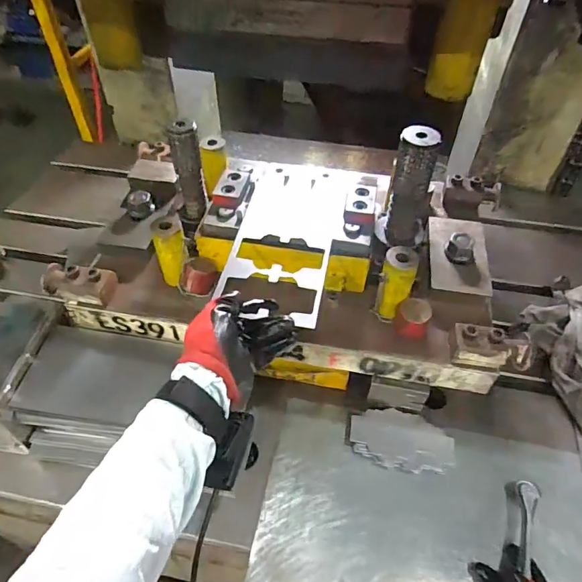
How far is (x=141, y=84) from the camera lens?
1.001 meters

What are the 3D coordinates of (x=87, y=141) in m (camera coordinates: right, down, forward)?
(-0.577, -0.425, 1.289)

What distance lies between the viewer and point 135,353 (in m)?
0.636

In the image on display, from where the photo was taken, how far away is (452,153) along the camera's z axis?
125.8 centimetres

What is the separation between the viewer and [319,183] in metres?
0.661

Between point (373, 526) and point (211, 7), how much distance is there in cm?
59.6

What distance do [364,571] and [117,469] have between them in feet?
1.145

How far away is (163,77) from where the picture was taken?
3.237 feet

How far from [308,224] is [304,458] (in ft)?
1.030

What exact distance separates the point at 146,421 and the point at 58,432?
313mm

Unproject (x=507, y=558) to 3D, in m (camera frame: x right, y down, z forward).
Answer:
(0.253, 0.313, 0.532)

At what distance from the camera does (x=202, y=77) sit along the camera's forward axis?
1.167 m

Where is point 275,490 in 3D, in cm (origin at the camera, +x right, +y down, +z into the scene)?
(-1.9, 25.7, 58.6)

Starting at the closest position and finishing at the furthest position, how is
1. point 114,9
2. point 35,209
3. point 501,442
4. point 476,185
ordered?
point 114,9
point 501,442
point 476,185
point 35,209

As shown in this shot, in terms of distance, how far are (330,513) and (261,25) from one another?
55.0 centimetres

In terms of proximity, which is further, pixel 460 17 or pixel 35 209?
pixel 35 209

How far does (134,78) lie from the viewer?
3.278 feet

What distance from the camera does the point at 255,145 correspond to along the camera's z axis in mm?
1528

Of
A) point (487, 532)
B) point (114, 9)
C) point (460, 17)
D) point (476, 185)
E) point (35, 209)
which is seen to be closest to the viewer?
point (460, 17)

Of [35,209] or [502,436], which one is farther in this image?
[35,209]

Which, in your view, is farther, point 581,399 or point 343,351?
point 581,399

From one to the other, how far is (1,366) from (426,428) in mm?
551

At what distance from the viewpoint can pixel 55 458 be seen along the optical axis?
623 millimetres
